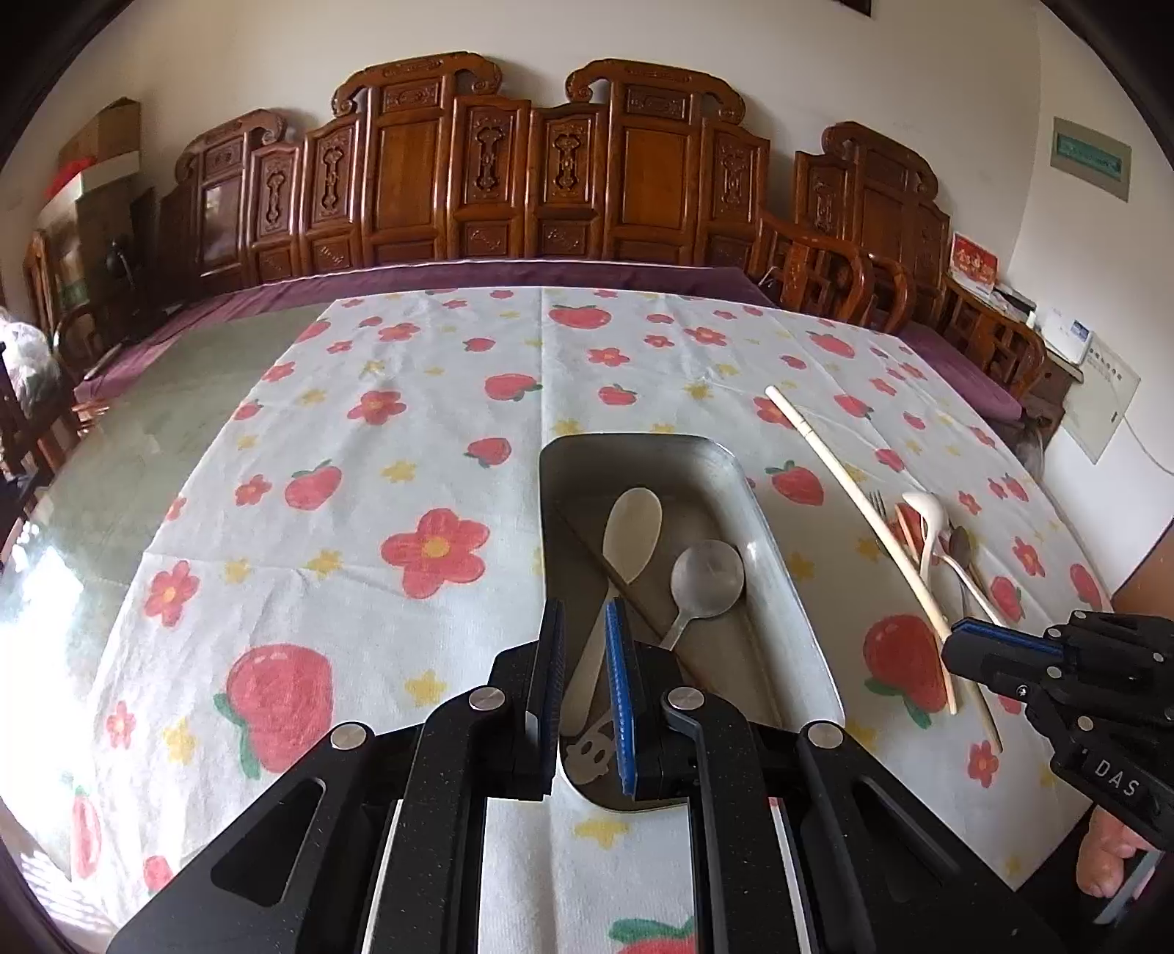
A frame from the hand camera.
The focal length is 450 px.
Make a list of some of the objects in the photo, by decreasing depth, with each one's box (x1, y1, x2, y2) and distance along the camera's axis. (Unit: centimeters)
- white plastic spoon: [903, 491, 947, 583], 29.1 cm
- metal spoon: [946, 522, 972, 618], 28.8 cm
- metal spoon: [941, 526, 1008, 627], 28.3 cm
- floral tablecloth: [73, 288, 1106, 952], 26.9 cm
- white plastic spoon: [559, 488, 662, 736], 26.7 cm
- metal spoon: [660, 539, 745, 650], 24.6 cm
- metal tray: [539, 434, 844, 811], 22.6 cm

